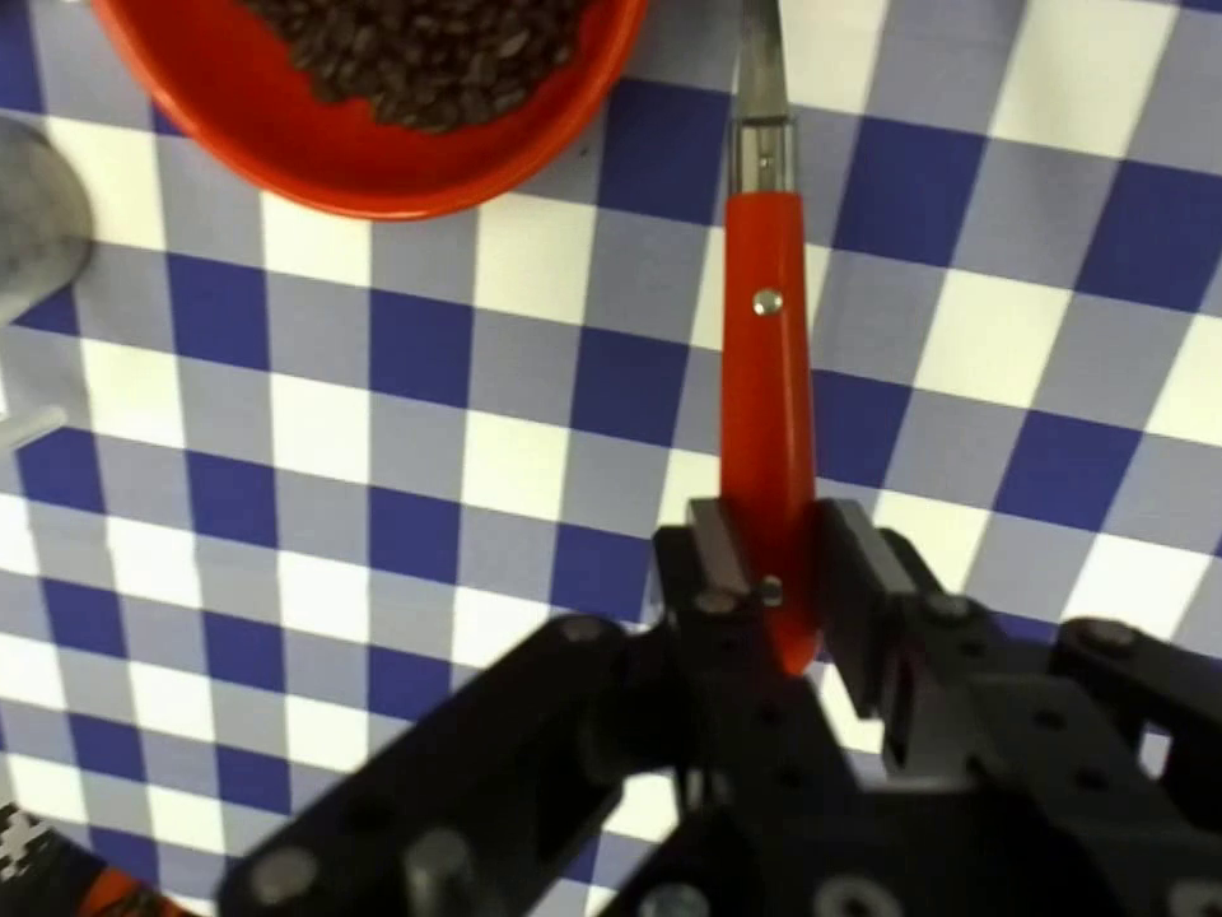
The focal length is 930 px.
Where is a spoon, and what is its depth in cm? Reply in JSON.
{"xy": [766, 344], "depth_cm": 16.2}
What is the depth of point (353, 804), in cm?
8.9
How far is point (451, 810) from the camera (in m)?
0.089
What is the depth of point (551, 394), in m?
0.356
